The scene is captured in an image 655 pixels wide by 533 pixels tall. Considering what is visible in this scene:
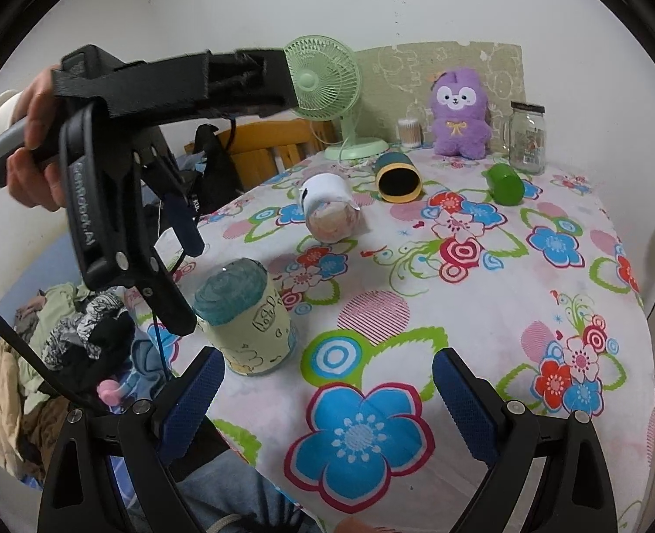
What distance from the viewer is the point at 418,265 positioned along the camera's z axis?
256mm

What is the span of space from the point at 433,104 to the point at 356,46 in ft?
0.945

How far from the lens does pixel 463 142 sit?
0.477 metres

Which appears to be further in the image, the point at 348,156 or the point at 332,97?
the point at 348,156

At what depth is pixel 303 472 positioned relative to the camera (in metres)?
0.126

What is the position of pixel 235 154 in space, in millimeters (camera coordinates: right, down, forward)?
(-403, -494, 1063)

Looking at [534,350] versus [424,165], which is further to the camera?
[424,165]

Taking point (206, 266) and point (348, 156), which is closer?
point (206, 266)

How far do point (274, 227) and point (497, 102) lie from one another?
1.906 ft

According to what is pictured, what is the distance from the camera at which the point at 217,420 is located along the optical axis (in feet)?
0.536

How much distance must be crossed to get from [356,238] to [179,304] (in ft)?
0.762

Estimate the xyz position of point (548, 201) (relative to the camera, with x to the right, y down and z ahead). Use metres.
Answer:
(0.345, -0.106, 0.305)

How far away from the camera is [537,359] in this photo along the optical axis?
142 mm

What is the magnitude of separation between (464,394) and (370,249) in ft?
0.744

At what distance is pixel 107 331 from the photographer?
23.76 inches

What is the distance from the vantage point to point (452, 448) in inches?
4.63

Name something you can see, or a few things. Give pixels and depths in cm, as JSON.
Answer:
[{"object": "green cup", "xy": [506, 185], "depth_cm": 29.8}, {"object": "fan", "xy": [325, 91], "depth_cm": 49.5}, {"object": "floral tablecloth", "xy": [482, 309], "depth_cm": 19.3}]

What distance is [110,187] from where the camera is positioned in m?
0.079
